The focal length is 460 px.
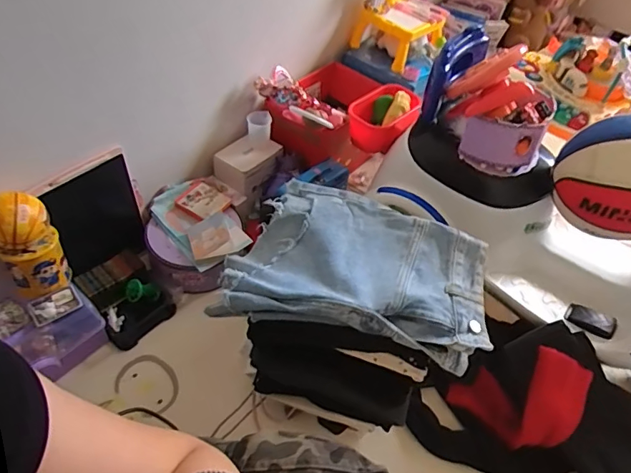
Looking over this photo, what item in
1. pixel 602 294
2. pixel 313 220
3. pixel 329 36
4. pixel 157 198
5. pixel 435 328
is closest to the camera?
pixel 435 328

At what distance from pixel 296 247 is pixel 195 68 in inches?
17.94

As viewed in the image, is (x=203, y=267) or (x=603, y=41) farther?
(x=603, y=41)

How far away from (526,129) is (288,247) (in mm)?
435

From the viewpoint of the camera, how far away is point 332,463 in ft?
1.217

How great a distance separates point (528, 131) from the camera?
0.760m

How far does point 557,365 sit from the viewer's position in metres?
0.793

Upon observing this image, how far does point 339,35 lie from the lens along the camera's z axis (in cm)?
122.4

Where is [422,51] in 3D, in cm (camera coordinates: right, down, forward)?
(28.5, -49.2, 124.0)

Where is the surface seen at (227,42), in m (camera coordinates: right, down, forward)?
(-0.178, -0.389, 0.925)

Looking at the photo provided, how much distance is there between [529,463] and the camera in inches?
30.72

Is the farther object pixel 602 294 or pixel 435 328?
pixel 602 294

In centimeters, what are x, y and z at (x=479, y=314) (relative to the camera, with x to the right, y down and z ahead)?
(22.4, 10.7, 63.2)

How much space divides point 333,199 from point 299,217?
7.1cm

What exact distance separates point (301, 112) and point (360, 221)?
0.373 metres

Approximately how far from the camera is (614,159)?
2.289 feet

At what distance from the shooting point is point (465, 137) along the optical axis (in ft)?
2.637

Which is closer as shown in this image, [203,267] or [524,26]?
[203,267]

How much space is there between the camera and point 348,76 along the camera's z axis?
127.6cm

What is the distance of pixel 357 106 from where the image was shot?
1029 millimetres

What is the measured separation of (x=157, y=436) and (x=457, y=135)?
0.735m

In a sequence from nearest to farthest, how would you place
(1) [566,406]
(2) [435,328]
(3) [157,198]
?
(2) [435,328] < (1) [566,406] < (3) [157,198]

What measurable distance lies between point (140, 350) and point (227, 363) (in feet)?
0.568
